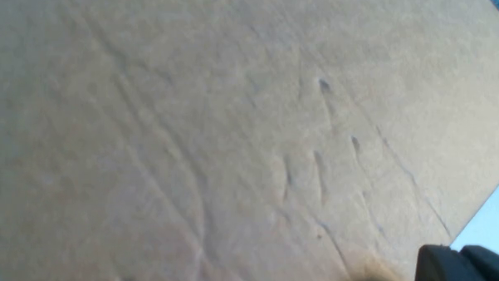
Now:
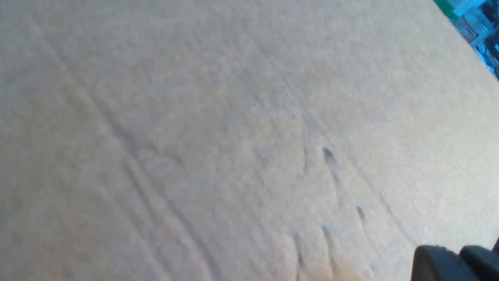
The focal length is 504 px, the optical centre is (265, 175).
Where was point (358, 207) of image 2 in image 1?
[353, 137]
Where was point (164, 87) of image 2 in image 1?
[157, 12]
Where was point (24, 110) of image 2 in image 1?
[19, 23]
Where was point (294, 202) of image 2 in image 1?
[285, 127]
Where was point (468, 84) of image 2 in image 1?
[483, 31]
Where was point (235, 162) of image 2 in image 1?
[226, 86]
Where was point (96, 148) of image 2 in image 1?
[87, 61]
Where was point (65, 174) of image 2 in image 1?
[56, 81]
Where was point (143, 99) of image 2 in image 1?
[135, 21]
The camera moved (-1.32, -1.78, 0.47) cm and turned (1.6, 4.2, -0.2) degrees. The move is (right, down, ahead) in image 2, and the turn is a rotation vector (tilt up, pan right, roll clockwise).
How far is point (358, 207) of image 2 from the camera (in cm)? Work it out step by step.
Match in image 1: (353, 137)
Lens distortion: small
Without the rotation = (353, 137) rotated by (-1.6, -4.2, 0.2) degrees = (315, 152)
Parallax in y = 152 - 207 = -55 px
Pixels from centre = 152 - 175 = -23 px
Depth = (focal length * move down - pixels from centre * move ahead) / parallax = (504 * (-1.78) - (-23) * 0.47) / (-55) = (-897.12 - (-10.81)) / (-55) = -886.31 / (-55) = 16.1 cm
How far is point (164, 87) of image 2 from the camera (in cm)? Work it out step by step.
Match in image 1: (157, 12)
Lens distortion: small
Without the rotation = (157, 12) rotated by (-1.6, -4.2, 0.2) degrees = (119, 24)
Parallax in y = 24 - 87 = -63 px
Pixels from centre = 24 - 175 = -151 px
Depth = (focal length * move down - pixels from centre * move ahead) / parallax = (504 * (-1.78) - (-151) * 0.47) / (-63) = (-897.12 - (-70.97)) / (-63) = -826.15 / (-63) = 13.1 cm
